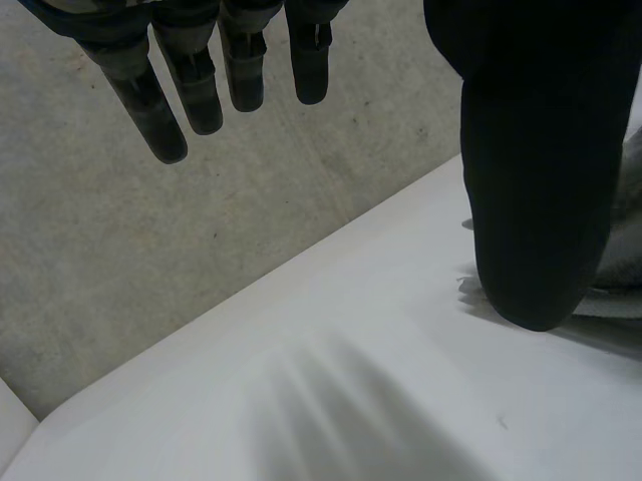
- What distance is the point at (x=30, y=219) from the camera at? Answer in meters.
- 0.555 m
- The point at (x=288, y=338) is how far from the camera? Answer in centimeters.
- 40.6 cm
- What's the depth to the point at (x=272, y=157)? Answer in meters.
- 0.654 m
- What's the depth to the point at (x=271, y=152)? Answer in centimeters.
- 65.2 cm
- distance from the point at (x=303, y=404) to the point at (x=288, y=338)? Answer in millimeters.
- 120 mm
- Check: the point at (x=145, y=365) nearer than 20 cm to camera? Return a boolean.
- false
